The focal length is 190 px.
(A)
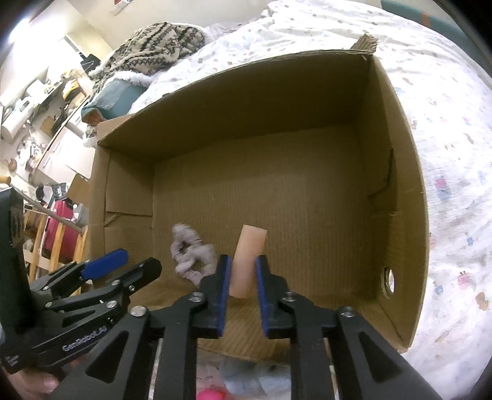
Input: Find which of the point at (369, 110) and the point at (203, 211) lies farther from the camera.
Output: point at (203, 211)
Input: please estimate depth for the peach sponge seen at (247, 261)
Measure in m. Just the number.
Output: 0.121
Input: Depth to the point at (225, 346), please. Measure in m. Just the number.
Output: 0.100
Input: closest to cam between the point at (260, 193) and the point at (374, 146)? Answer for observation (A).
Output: point at (374, 146)
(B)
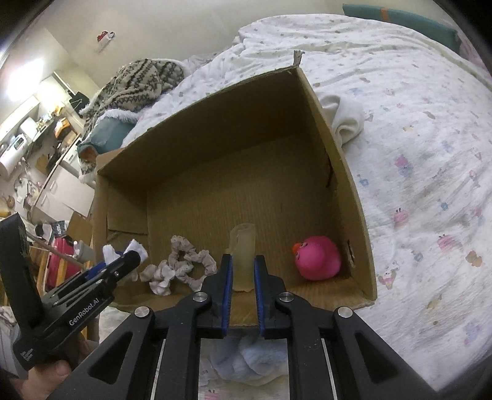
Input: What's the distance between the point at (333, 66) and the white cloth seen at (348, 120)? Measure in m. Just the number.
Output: 0.382
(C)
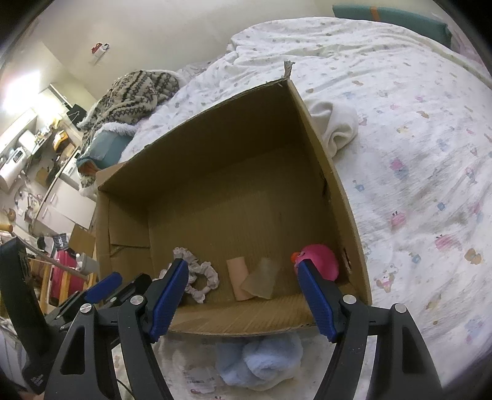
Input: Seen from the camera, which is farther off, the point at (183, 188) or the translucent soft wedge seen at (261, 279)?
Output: point at (183, 188)
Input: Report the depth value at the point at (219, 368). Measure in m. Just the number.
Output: 0.135
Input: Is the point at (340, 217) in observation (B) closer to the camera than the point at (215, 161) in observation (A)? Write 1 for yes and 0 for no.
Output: 1
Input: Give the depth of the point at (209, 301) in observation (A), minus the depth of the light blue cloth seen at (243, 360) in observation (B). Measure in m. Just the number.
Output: -0.032
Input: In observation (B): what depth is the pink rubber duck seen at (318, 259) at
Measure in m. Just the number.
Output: 0.153
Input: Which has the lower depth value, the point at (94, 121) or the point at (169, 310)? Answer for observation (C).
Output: point at (169, 310)
